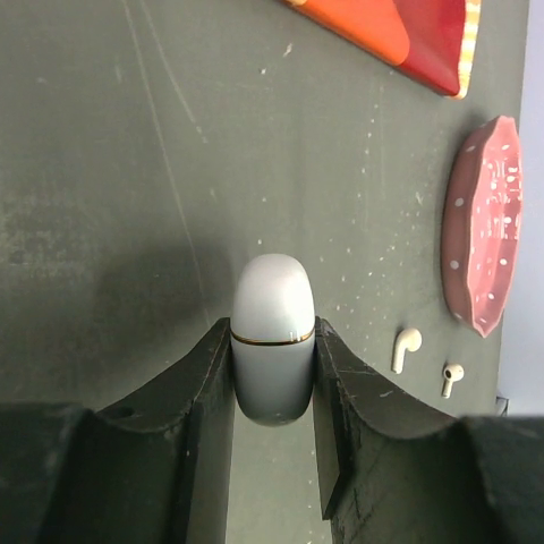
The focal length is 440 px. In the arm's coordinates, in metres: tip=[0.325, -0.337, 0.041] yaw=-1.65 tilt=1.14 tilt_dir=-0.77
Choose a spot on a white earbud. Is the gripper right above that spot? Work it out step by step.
White earbud: pixel (409, 337)
Where the gripper would land: (223, 321)
Gap right in the picture ≈ 0.167 m
Gap up in the picture ≈ -0.038 m
Picture right, in the arm's axes = (cos(yaw), sin(yaw)) = (cos(-1.65), sin(-1.65)) = (-0.079, -0.997)
Picture up, in the arm's axes = (-sin(yaw), cos(yaw)) = (0.997, -0.079)
Move = gap right * picture right + gap up * picture up = 0.167 * (-0.079, -0.997) + (-0.038) * (0.997, -0.079) = (-0.051, -0.163) m
Target = tip + move = (0.325, -0.337) + (-0.051, -0.163) = (0.274, -0.500) m
Length of the move = sqrt((-0.051)^2 + (-0.163)^2) = 0.171 m
Lined up (within 0.02 m)? 0.171 >= 0.02, so no
